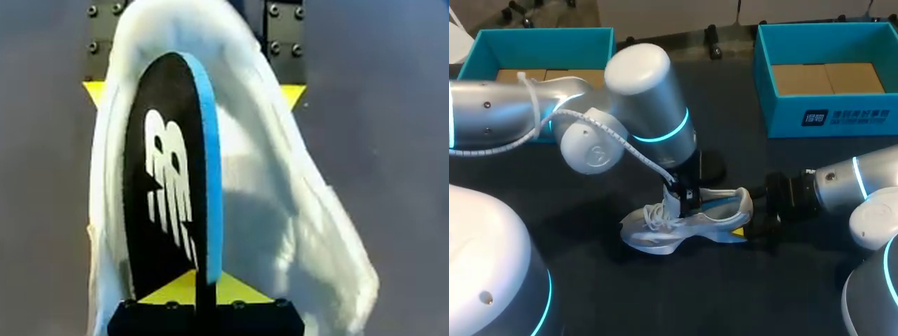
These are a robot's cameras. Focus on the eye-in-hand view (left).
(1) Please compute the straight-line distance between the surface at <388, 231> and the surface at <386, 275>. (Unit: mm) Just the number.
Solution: 32
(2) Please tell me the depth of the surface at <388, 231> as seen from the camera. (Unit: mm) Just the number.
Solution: 192
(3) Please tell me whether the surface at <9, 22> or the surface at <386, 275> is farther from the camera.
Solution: surface at <9, 22>
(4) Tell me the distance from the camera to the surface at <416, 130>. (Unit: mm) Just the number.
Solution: 213
